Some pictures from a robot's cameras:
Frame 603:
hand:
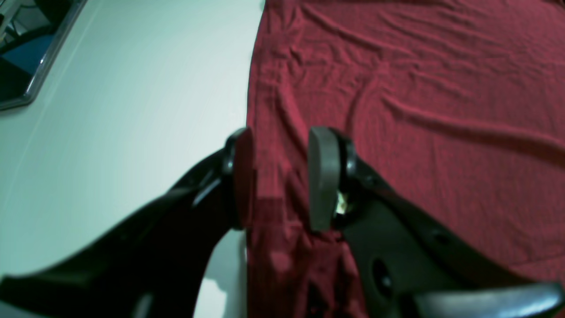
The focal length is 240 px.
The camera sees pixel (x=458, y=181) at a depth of 19.0 cm.
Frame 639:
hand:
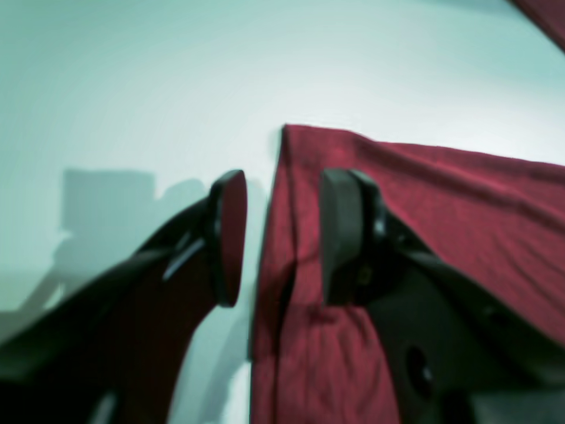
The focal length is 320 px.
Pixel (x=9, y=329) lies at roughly 14.5 cm from the camera.
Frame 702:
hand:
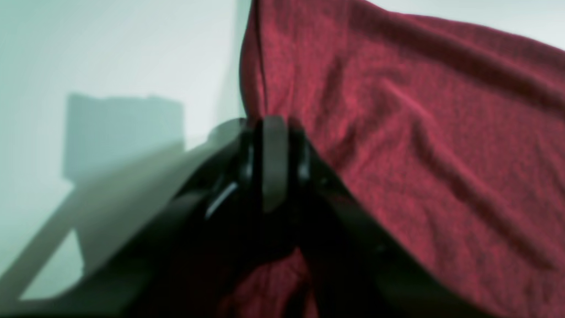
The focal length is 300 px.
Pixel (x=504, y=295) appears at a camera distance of 14.0 cm.
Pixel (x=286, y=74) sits 13.8 cm from the camera.
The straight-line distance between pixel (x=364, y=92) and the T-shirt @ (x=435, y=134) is 4.2 cm.
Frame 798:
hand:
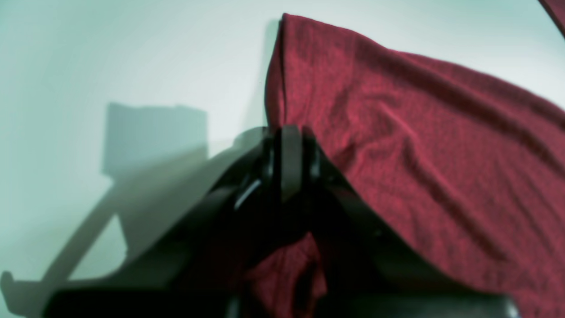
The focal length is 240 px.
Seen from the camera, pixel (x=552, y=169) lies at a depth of 16.1 cm.
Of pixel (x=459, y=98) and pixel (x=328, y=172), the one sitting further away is pixel (x=459, y=98).
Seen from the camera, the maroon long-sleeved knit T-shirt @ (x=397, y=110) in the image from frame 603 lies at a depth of 22.6 cm.
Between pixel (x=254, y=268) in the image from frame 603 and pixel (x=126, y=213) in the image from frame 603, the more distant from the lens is pixel (x=126, y=213) in the image from frame 603.
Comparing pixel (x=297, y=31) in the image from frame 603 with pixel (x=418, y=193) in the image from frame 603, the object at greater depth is pixel (x=297, y=31) in the image from frame 603.
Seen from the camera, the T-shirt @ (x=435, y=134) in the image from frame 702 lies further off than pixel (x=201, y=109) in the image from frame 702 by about 2.4 cm.
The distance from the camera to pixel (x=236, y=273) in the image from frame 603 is 19.2 cm.
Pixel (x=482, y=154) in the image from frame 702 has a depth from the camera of 15.8 cm.
